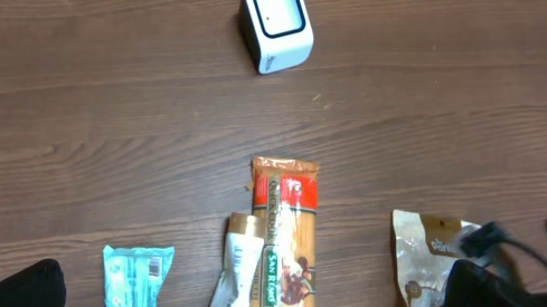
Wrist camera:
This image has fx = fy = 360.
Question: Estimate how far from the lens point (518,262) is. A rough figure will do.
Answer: About 58 cm

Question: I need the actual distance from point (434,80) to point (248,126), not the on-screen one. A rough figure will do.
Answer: About 35 cm

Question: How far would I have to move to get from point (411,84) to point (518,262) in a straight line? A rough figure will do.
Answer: About 33 cm

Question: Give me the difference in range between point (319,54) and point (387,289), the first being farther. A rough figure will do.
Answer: About 10 cm

